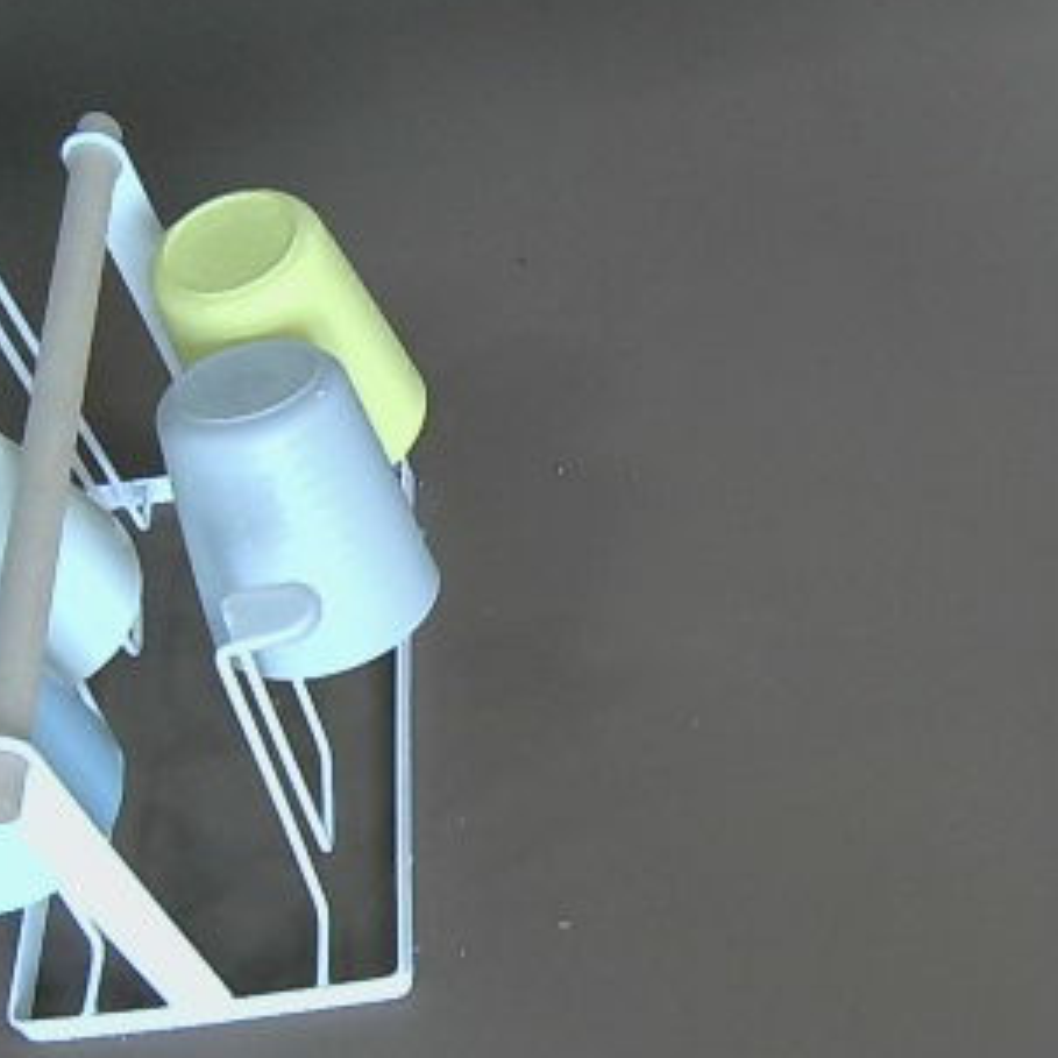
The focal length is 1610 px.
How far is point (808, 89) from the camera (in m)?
0.769
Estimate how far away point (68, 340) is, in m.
0.467
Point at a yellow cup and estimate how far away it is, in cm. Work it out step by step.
Location: (253, 267)
Edges: (166, 244), (415, 364)
Size in the image = sqrt((415 - 166)^2 + (364 - 244)^2) = 276 px
Real size ≈ 8.9 cm
Depth = focal length * real size / size in the image = 1610 * 8.9 / 276 = 51.9 cm
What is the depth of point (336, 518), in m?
0.477
